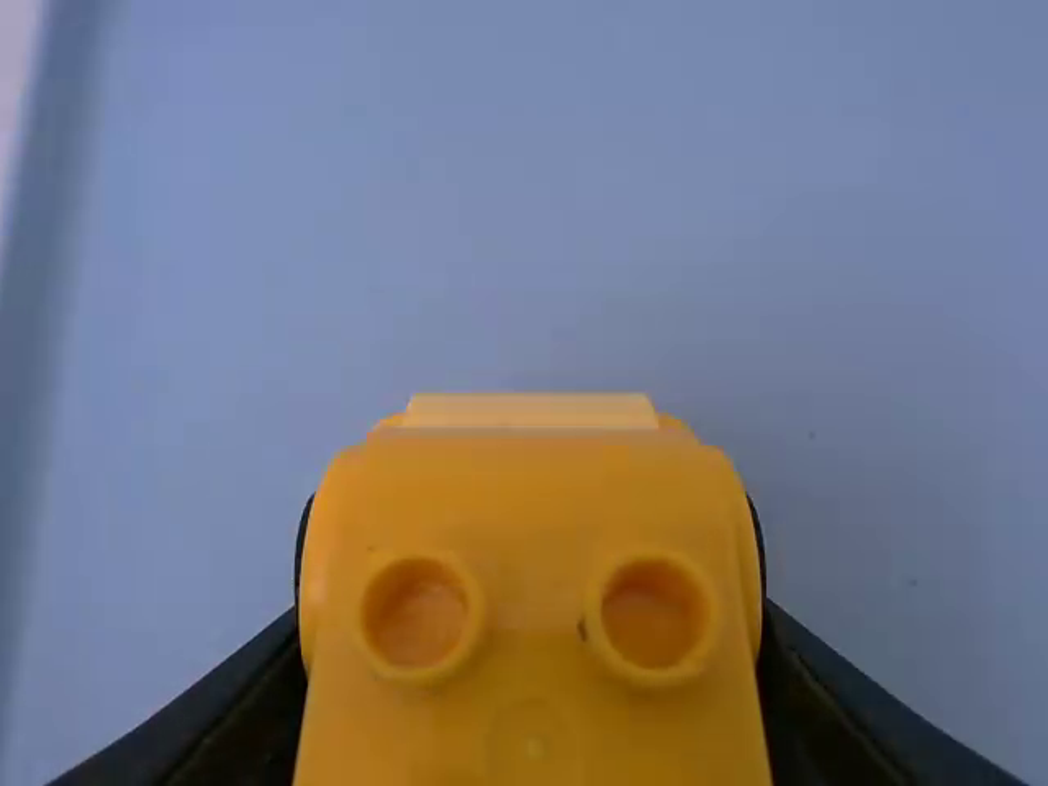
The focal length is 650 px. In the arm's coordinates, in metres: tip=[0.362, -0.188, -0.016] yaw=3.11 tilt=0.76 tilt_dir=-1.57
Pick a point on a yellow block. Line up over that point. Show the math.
Yellow block: pixel (533, 524)
Where the gripper would land: (530, 635)
Error right in the picture ≈ 0.002 m
Error up in the picture ≈ 0.013 m
Picture right, in the arm's axes = (cos(yaw), sin(yaw)) = (cos(3.11), sin(3.11)) = (-1.000, 0.032)
Picture up, in the arm's axes = (-sin(yaw), cos(yaw)) = (-0.032, -1.000)
Move = error right × picture right + error up × picture up = 0.002 × (-1.000, 0.032) + 0.013 × (-0.032, -1.000) = (-0.002, -0.013) m
New position = tip + move = (0.362, -0.188) + (-0.002, -0.013) = (0.360, -0.201) m
Length of the move = √((-0.002)² + (-0.013)²) = 0.013 m
Lined up already (within 0.02 m)? 0.013 < 0.02, so yes
